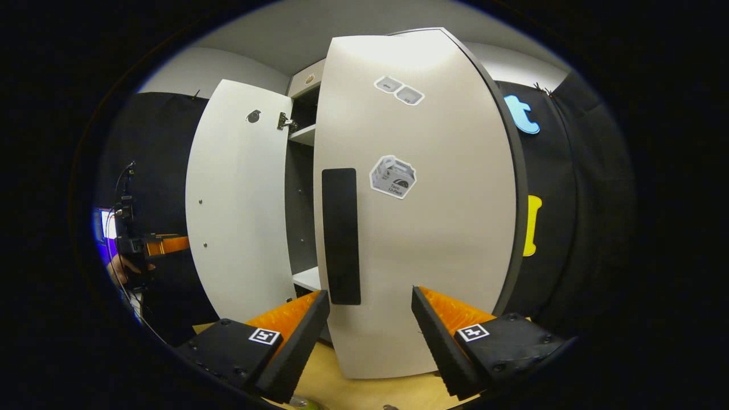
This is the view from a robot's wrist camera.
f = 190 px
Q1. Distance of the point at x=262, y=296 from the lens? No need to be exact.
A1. around 0.35 metres

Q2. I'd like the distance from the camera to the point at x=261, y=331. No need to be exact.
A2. around 0.06 metres

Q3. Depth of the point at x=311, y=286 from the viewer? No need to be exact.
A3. around 0.39 metres

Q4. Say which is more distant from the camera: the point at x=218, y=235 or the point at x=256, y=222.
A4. the point at x=256, y=222

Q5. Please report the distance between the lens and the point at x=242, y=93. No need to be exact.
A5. around 0.28 metres

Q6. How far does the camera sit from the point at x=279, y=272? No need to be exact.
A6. around 0.40 metres

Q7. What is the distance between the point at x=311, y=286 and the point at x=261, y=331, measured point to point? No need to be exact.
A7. around 0.36 metres

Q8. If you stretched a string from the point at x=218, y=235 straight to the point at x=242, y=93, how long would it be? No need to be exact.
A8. around 0.39 metres

